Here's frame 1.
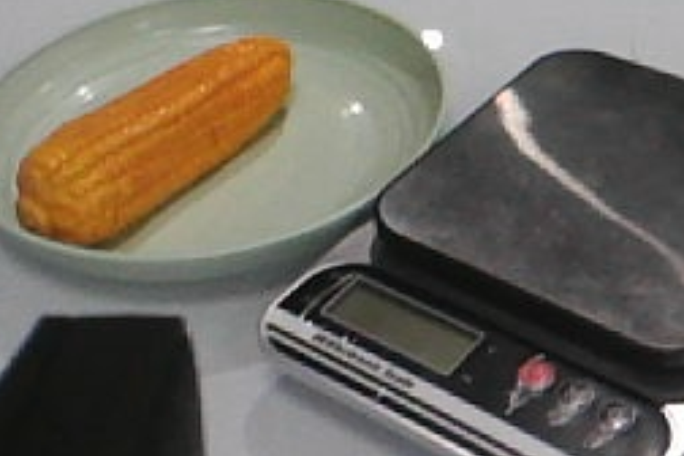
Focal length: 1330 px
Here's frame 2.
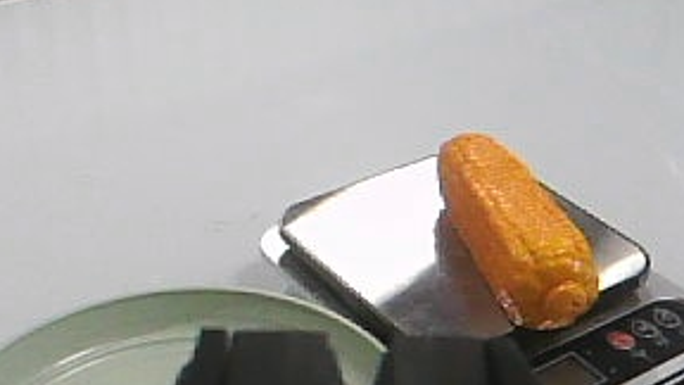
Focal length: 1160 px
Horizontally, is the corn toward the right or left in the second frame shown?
right
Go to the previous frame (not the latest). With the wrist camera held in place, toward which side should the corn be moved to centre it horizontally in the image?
right
